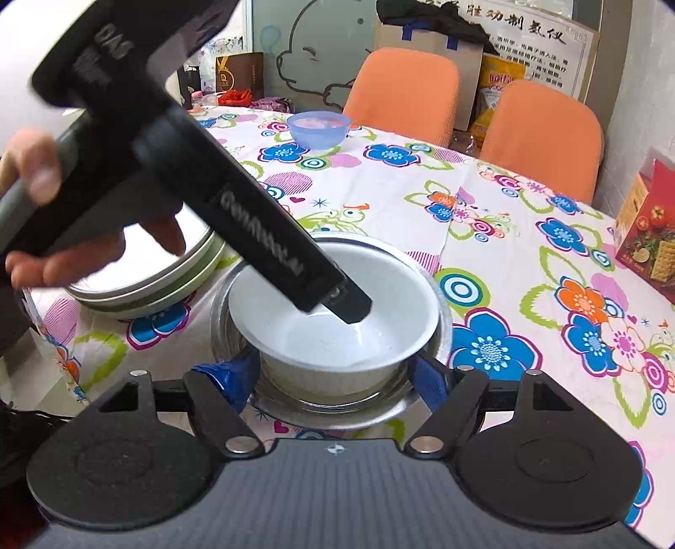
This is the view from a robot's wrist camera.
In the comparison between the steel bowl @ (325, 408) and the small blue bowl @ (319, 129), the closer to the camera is the steel bowl.
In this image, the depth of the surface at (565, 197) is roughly 0.418 m.
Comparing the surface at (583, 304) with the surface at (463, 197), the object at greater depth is the surface at (463, 197).
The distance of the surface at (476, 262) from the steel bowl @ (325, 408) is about 0.225 m.
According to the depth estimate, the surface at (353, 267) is 0.171 m from the camera.
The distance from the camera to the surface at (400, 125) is 0.881 m.
